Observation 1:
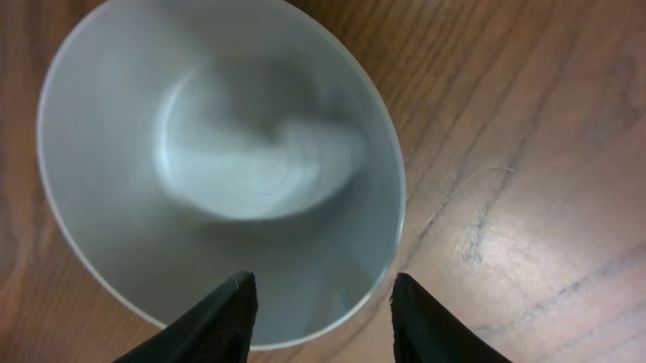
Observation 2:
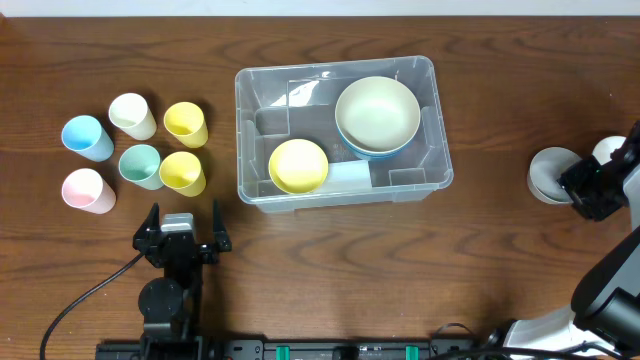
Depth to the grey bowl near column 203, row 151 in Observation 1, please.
146 millimeters.
